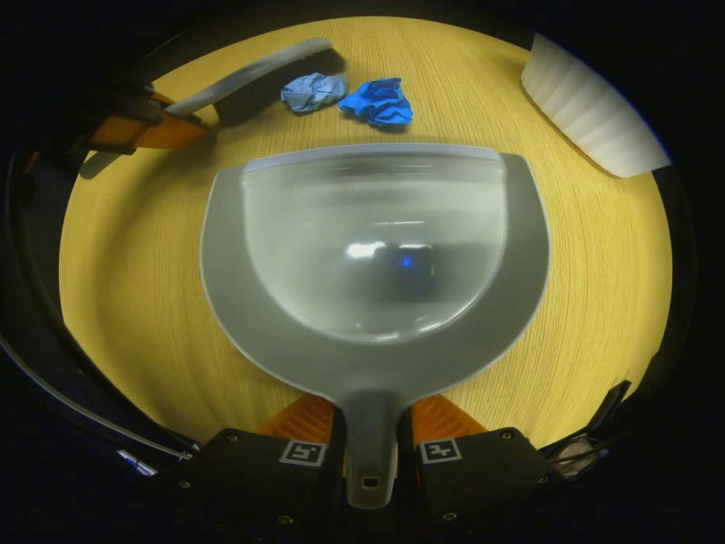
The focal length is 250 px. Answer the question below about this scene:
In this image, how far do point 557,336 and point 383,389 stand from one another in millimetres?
135

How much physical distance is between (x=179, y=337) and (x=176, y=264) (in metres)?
0.068

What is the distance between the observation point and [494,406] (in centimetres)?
13.3

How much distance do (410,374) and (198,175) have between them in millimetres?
227

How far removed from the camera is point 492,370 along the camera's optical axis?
0.438 ft

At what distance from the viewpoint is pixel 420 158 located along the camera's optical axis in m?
0.130

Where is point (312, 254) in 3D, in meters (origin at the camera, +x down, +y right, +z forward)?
(-0.012, -0.030, 0.142)

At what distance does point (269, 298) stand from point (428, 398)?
0.113 meters

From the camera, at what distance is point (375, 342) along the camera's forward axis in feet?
0.453

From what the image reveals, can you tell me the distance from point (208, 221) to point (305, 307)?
0.286ft

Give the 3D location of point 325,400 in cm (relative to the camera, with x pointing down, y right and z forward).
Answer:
(7.3, -2.0, 10.6)

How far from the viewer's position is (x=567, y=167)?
0.129 metres

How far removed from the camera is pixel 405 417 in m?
0.088

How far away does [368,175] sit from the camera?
0.136 metres

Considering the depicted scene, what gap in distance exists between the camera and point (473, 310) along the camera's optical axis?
0.427 ft

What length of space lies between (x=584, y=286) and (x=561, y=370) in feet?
0.257

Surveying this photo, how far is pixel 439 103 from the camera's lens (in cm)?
13.9

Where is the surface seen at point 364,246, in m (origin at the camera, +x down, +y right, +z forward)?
(-0.017, 0.001, 0.139)
